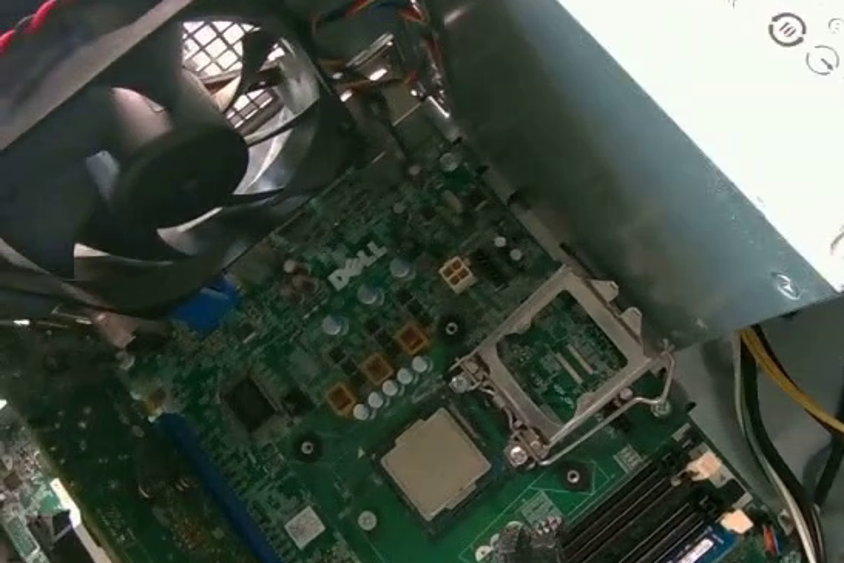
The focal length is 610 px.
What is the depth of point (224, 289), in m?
0.252
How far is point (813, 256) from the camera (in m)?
0.103
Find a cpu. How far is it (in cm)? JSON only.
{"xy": [435, 460], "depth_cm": 23.5}
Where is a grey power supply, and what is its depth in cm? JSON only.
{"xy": [693, 121], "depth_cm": 10.8}
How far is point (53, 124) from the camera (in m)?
0.121
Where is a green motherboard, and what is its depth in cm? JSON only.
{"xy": [293, 397], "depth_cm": 24.9}
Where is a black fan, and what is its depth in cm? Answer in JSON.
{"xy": [147, 136], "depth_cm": 14.4}
